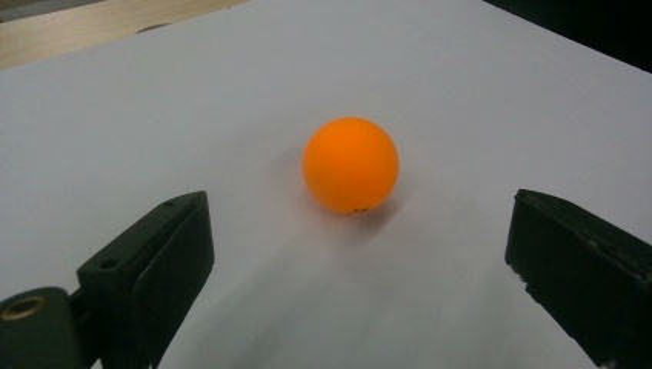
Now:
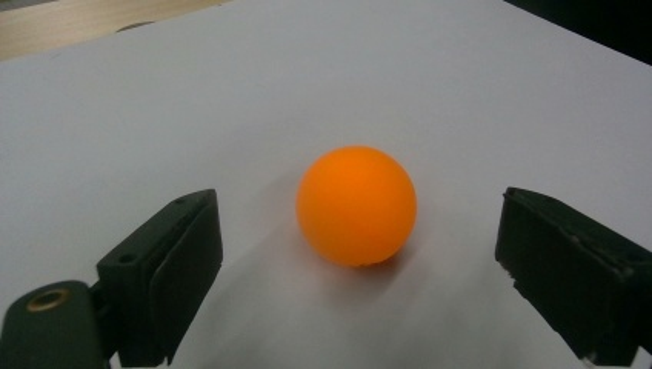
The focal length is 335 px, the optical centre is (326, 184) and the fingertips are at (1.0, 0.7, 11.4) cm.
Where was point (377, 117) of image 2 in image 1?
[371, 103]
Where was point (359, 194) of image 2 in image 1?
[353, 154]
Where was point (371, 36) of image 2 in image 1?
[366, 34]
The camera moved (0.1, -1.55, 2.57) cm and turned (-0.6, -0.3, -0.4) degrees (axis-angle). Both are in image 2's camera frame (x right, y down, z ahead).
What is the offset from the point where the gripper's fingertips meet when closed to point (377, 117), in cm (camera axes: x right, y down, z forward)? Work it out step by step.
Same point in image 1: (371, 103)
Lens distortion: small, but there's too little parallax to triangulate reliably
Depth by eye: about 17.4 cm
Right of the camera = (x - centre x) * depth / focal length = (377 - 326) * 17.4 / 335 = 2.6 cm
Down from the camera = (y - centre y) * depth / focal length = (117 - 184) * 17.4 / 335 = -3.5 cm
From the fingertips = (right, down, depth) - fingertips = (2.6, -3.5, 17.4) - (1.0, 0.7, 11.4) = (1.6, -4.2, 6.0) cm
Would closing now pinch that exact spot? no
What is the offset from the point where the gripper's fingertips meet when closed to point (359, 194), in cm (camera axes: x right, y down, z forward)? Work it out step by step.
Same point in image 1: (353, 154)
Lens distortion: small
Corrected for the turn = (353, 154) rotated by (0.6, 0.3, 0.4) degrees = (355, 151)
Parallax in y = 151 - 194 = -43 px
Pixels from centre = 151 - 184 = -33 px
Depth = (focal length * move down - pixels from centre * move ahead) / parallax = (335 * (-1.55) - (-33) * 2.57) / (-43) = (-519.25 - (-84.81)) / (-43) = -434.44 / (-43) = 10.1 cm
Right of the camera = (x - centre x) * depth / focal length = (359 - 326) * 10.1 / 335 = 1.0 cm
Down from the camera = (y - centre y) * depth / focal length = (194 - 184) * 10.1 / 335 = 0.3 cm
From the fingertips = (right, down, depth) - fingertips = (1.0, 0.3, 10.1) - (1.0, 0.7, 11.4) = (0.0, -0.4, -1.3) cm
Would closing now pinch that exact spot? yes
